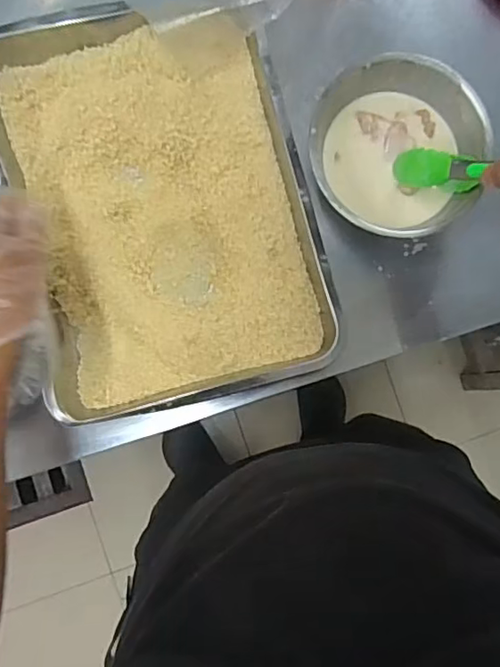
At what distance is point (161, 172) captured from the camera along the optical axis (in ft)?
1.957

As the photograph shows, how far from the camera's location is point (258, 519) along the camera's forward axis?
0.318 meters

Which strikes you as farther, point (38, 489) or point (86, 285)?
point (38, 489)

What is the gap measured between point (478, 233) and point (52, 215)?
0.447 meters

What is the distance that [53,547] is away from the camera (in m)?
1.374

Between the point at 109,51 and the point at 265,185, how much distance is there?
202mm

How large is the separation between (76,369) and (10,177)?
0.194 metres

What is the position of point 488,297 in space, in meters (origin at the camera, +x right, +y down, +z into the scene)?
(0.263, -0.039, 0.615)

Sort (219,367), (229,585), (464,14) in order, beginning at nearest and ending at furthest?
(229,585) → (219,367) → (464,14)

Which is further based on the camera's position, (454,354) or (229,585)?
(454,354)

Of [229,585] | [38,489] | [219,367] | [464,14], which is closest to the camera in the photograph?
[229,585]

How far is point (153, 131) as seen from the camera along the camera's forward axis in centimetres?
58.9

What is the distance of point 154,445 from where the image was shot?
1.426 m

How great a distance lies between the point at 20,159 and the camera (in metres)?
0.579

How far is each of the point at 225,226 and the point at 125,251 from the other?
0.104 metres

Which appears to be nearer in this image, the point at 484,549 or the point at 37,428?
the point at 484,549

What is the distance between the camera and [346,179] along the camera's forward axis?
1.869 ft

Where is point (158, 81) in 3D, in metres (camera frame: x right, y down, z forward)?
(-0.090, -0.250, 0.587)

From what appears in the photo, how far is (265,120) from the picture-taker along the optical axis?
576 millimetres

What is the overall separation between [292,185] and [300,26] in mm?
192

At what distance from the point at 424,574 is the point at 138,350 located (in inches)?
14.43

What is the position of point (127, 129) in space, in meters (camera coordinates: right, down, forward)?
(-0.122, -0.203, 0.591)

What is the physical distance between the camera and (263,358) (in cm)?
56.4
